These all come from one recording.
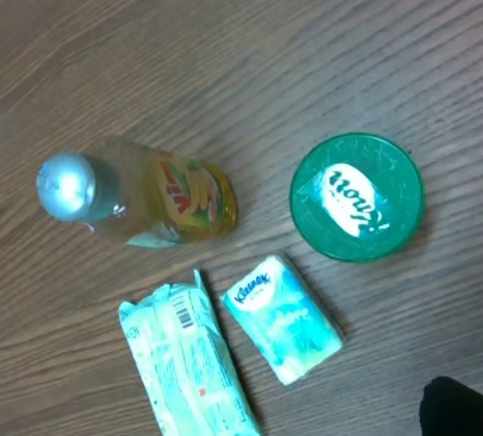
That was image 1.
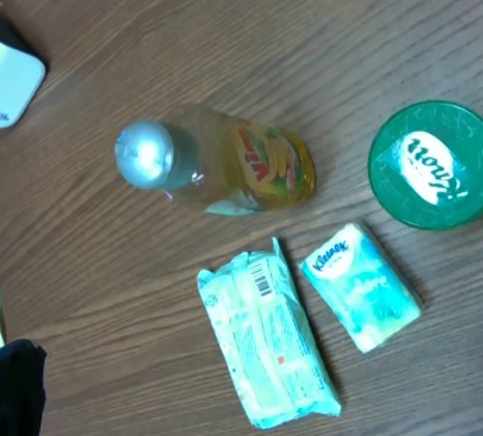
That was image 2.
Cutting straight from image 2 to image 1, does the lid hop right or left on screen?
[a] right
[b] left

[b]

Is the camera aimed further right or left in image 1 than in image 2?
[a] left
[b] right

[b]

